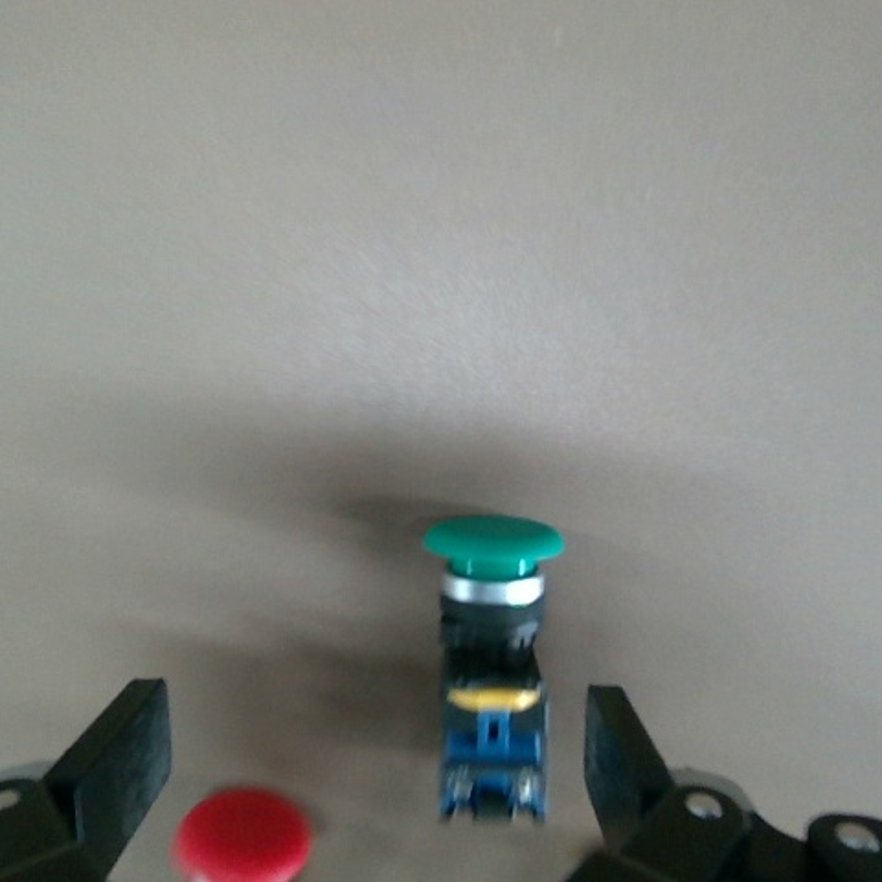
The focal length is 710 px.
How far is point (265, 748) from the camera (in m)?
0.222
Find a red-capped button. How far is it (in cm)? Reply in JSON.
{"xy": [245, 838], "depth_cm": 20.5}
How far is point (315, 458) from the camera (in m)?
0.216
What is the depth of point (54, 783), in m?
0.114
